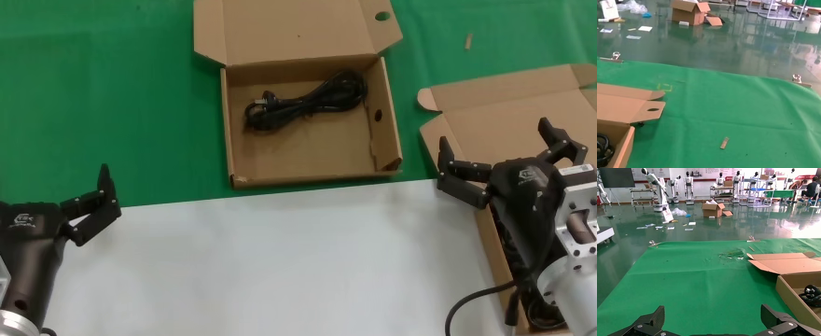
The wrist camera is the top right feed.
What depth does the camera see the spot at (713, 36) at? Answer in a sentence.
Judging by eye, the spot at (713, 36) is 3.843 meters from the camera.

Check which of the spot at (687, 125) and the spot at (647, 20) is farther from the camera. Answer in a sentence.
Out of the spot at (687, 125) and the spot at (647, 20), the one further from the camera is the spot at (647, 20).

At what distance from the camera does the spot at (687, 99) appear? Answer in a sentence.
Looking through the camera, the spot at (687, 99) is about 0.584 meters away.

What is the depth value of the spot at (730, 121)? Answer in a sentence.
The range from the camera to the spot at (730, 121) is 0.529 meters.

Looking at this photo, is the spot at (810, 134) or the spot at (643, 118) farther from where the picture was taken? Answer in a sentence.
For the spot at (810, 134) versus the spot at (643, 118), the deeper object is the spot at (810, 134).

